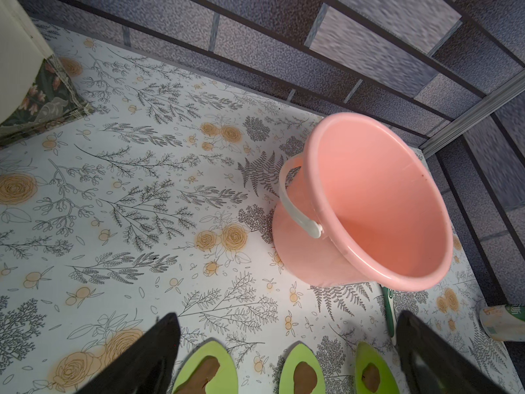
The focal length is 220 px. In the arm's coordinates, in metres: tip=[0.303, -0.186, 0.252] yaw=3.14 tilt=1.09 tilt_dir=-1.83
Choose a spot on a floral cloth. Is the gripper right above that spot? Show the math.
Floral cloth: at (121, 214)
Spot straight below the gripper: (202, 336)
Error right in the picture ≈ -0.128 m
Error up in the picture ≈ 0.129 m
Picture right, in the arm's axes = (cos(yaw), sin(yaw)) = (cos(3.14), sin(3.14)) = (-1.000, 0.002)
Picture up, in the arm's axes = (-sin(yaw), cos(yaw)) = (-0.002, -1.000)
Move = error right × picture right + error up × picture up = -0.128 × (-1.000, 0.002) + 0.129 × (-0.002, -1.000) = (0.128, -0.129) m
Goal = tip + move = (0.303, -0.186) + (0.128, -0.129) = (0.431, -0.315) m
Length of the move = √(0.128² + (-0.129)²) = 0.182 m
Lined up (within 0.02 m)? 0.182 ≥ 0.02, so no
